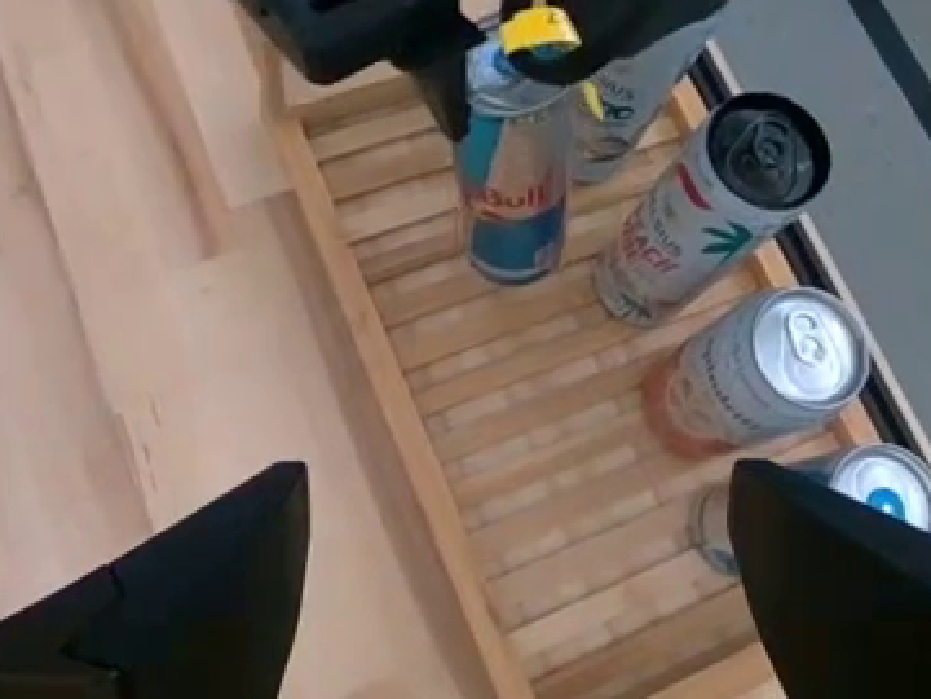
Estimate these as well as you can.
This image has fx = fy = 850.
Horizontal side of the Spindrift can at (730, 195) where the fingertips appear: left
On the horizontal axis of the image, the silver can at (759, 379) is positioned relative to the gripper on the right.
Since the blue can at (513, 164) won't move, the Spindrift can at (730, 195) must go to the left in the image to meet it.
